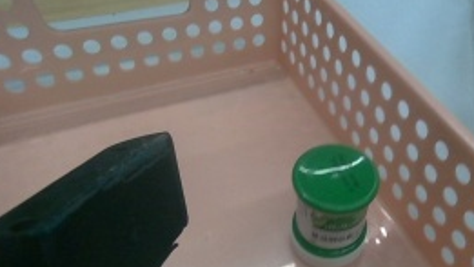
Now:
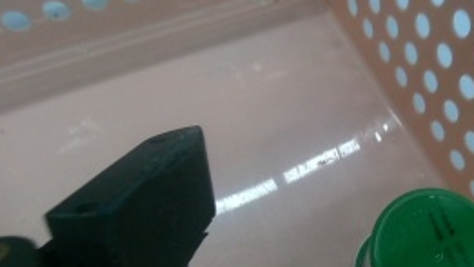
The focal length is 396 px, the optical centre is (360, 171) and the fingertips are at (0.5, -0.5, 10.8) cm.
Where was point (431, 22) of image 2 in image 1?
[342, 63]
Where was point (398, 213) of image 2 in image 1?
[311, 159]
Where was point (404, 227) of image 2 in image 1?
[315, 163]
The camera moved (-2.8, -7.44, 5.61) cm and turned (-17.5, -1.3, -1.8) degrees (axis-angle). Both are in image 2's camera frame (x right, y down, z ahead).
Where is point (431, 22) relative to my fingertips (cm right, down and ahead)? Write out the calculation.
In image 1: (342, 63)
Lens distortion: small
Without the rotation = (342, 63) rotated by (17.5, 1.3, 1.8) degrees = (355, -84)
Disparity in y = -84 - 22 = -106 px
Pixels from centre = -84 - 171 = -255 px
Depth = (focal length * move down - pixels from centre * move ahead) / disparity = (396 * (-7.44) - (-255) * 5.61) / (-106) = (-2946.24 - (-1430.55)) / (-106) = -1515.69 / (-106) = 14.3 cm
Right of the camera = (x - centre x) * depth / focal length = (431 - 360) * 14.3 / 396 = 2.6 cm
Down from the camera = (y - centre y) * depth / focal length = (22 - 171) * 14.3 / 396 = -5.4 cm
From the fingertips = (right, down, depth) - fingertips = (2.6, -5.4, 14.3) - (0.5, -0.5, 10.8) = (2.1, -4.9, 3.5) cm
Would closing now pinch that exact spot? no
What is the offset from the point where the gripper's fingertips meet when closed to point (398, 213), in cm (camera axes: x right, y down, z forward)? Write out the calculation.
In image 1: (311, 159)
Lens distortion: small
Without the rotation = (311, 159) rotated by (17.5, 1.3, 1.8) degrees = (320, 32)
Disparity in y = 32 - 213 = -181 px
Pixels from centre = 32 - 171 = -139 px
Depth = (focal length * move down - pixels from centre * move ahead) / disparity = (396 * (-7.44) - (-139) * 5.61) / (-181) = (-2946.24 - (-779.79)) / (-181) = -2166.45 / (-181) = 12.0 cm
Right of the camera = (x - centre x) * depth / focal length = (398 - 360) * 12.0 / 396 = 1.2 cm
Down from the camera = (y - centre y) * depth / focal length = (213 - 171) * 12.0 / 396 = 1.3 cm
From the fingertips = (right, down, depth) - fingertips = (1.2, 1.3, 12.0) - (0.5, -0.5, 10.8) = (0.7, 1.8, 1.2) cm
Would closing now pinch that exact spot? no
